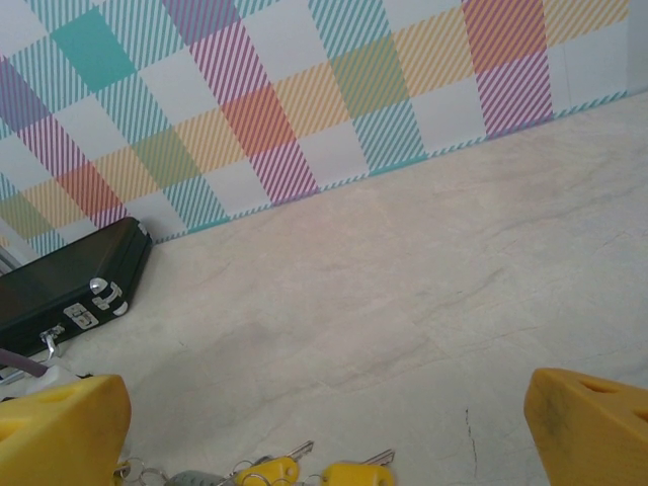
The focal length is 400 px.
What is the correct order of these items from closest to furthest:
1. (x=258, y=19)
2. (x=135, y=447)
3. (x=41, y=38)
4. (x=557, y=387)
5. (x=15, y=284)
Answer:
(x=557, y=387) < (x=135, y=447) < (x=258, y=19) < (x=41, y=38) < (x=15, y=284)

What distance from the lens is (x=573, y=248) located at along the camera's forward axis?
0.343 m

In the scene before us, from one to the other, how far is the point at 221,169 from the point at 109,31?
9.43 inches

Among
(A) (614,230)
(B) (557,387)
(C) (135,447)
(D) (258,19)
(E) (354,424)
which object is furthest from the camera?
(D) (258,19)

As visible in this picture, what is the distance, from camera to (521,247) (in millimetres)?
367

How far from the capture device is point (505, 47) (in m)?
0.503

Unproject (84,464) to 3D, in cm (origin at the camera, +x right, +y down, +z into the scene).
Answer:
(-4.7, 4.4, 7.8)

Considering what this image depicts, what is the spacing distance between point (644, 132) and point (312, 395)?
1.447 ft

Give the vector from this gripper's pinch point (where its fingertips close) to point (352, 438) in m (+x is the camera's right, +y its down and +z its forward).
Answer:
(0.023, 0.107, 0.197)

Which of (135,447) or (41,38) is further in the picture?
(41,38)

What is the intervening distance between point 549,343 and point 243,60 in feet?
1.637

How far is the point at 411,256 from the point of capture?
0.418m

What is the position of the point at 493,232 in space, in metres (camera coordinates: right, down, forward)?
(0.175, -0.012, 0.398)

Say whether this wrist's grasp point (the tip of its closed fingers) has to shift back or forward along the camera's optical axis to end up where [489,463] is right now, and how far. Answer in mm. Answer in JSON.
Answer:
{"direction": "forward", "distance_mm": 150}

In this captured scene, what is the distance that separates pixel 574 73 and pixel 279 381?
0.528 metres

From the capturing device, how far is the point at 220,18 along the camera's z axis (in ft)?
1.703

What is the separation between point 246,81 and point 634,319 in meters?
0.519

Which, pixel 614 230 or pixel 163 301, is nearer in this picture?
pixel 614 230

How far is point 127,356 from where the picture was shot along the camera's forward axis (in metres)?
0.482

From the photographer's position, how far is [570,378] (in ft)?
0.267

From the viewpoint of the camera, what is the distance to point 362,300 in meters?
0.398

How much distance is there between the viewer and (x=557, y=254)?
34.5 cm

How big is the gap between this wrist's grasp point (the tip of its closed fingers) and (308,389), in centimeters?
26.3

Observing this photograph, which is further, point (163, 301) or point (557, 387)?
point (163, 301)

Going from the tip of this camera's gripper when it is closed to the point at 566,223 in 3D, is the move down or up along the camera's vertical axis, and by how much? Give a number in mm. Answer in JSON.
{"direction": "up", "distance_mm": 55}

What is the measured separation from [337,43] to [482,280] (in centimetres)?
36.3

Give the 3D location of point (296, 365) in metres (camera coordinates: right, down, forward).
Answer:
(-0.021, 0.111, 0.367)
